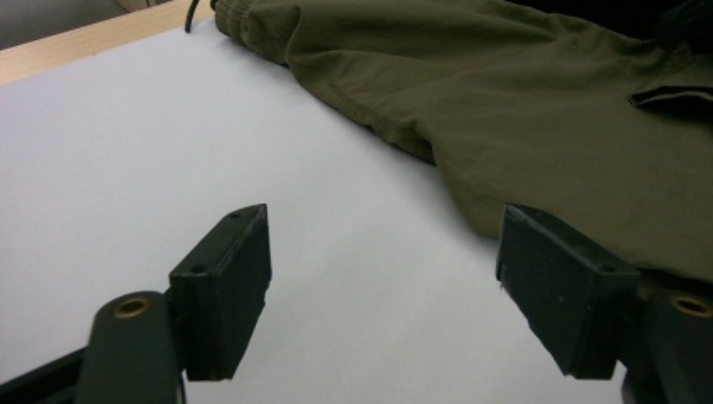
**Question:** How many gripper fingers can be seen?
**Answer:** There are two gripper fingers in view.

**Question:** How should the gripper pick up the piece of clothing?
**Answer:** Pinch a loose fold gently

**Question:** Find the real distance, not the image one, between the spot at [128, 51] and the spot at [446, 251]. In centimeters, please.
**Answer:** about 35.1 cm

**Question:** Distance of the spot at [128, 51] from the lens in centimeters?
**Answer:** about 35.2 cm

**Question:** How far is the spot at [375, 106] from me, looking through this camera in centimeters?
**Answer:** about 28.8 cm

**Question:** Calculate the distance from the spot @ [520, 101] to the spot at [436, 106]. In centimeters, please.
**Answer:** about 8.3 cm

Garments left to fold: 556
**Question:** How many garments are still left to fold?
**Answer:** 556 garments

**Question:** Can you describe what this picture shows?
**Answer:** An olive green garment lies on a white surface, with two dark gripper fingers in the foreground.

